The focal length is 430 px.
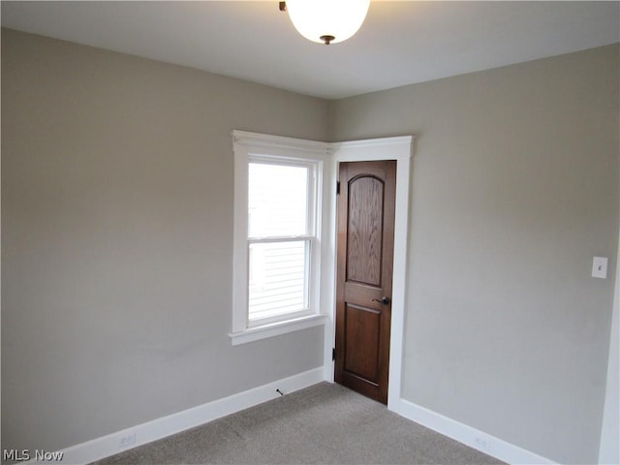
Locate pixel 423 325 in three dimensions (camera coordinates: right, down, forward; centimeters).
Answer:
(84, 69, 317)

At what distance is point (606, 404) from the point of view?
7.64 ft

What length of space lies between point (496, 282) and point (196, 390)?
221cm

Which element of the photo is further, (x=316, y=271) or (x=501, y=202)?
(x=316, y=271)

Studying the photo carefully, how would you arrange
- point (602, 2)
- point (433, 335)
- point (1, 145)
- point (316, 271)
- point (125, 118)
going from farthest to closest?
point (316, 271)
point (433, 335)
point (125, 118)
point (1, 145)
point (602, 2)

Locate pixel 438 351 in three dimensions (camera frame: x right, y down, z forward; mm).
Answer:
(927, 857, 3090)

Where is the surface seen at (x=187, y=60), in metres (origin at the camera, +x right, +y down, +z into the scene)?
(-0.78, -1.09, 2.72)

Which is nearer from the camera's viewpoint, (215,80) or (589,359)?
(589,359)

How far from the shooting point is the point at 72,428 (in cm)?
255

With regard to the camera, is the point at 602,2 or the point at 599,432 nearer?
the point at 602,2

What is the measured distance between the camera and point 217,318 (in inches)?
124

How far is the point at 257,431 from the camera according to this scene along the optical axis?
302 centimetres

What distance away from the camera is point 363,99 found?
352 cm

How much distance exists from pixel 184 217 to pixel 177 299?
57cm

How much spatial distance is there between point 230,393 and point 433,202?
2.09m

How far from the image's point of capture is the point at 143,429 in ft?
9.26

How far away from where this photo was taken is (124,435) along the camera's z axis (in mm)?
2738

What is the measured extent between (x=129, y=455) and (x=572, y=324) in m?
2.80

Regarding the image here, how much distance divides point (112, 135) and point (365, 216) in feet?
6.34

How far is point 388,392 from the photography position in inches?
134

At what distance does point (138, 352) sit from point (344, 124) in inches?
94.3

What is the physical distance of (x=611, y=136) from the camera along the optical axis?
2.28 meters

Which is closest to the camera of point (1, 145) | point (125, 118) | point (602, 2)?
point (602, 2)
